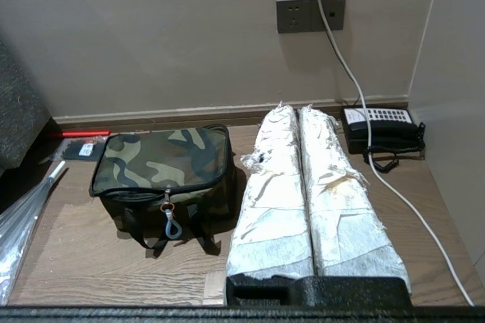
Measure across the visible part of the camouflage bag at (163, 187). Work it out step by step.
Physical size: about 29.2 cm
Opposite edges: (163, 131), (163, 248)
Size in pixels = 248 - 131 = 117 px
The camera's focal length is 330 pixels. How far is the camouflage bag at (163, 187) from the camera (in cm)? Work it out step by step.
Depth = focal length * physical size / size in pixels = 330 * 29.2 / 117 = 82.4 cm
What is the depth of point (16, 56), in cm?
94.3
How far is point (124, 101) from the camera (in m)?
1.069
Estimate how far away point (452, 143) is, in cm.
81.1
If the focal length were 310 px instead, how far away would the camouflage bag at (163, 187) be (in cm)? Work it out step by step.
Depth = focal length * physical size / size in pixels = 310 * 29.2 / 117 = 77.4 cm
